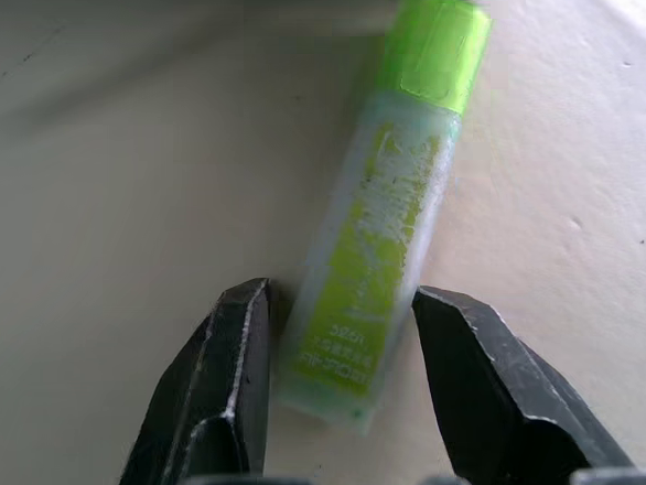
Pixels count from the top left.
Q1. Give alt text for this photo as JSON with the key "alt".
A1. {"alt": "A small translucent tube with a bright green cap and worn label lies between two dark gripper jaws on a pale surface."}

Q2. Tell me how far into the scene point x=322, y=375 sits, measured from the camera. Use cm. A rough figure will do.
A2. 9

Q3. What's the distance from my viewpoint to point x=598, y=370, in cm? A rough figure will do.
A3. 10

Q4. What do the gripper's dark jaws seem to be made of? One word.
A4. Metal

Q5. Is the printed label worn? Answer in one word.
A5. Yes

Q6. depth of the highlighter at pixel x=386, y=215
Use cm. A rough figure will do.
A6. 9

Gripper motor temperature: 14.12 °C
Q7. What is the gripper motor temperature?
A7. The gripper motor temperature is 14.12 °C.

